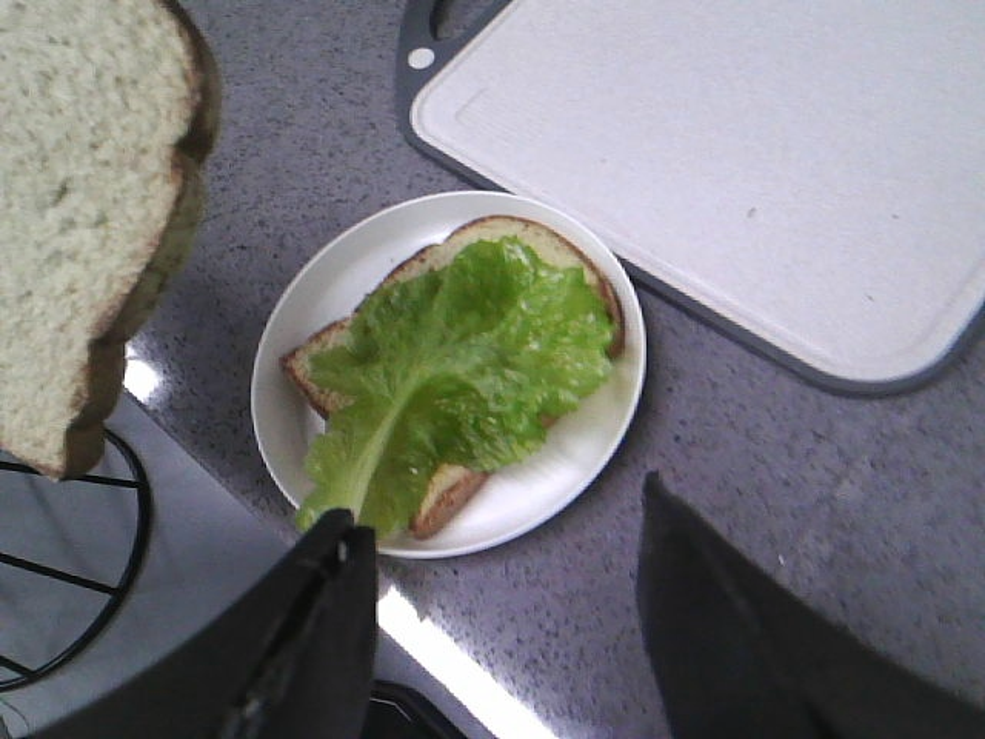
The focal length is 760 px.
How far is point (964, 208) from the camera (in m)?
0.337
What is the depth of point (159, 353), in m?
0.405
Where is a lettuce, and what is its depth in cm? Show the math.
Pixel: (484, 347)
Opposite edges: (307, 456), (593, 290)
Size in pixels = √((593 − 307)² + (456 − 290)²) = 331 px
Real size ≈ 13.9 cm
Depth = focal length × real size / size in pixels = 760 × 13.9 / 331 = 31.9 cm
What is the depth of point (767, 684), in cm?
6.8
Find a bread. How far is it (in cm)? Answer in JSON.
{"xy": [111, 83], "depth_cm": 19.6}
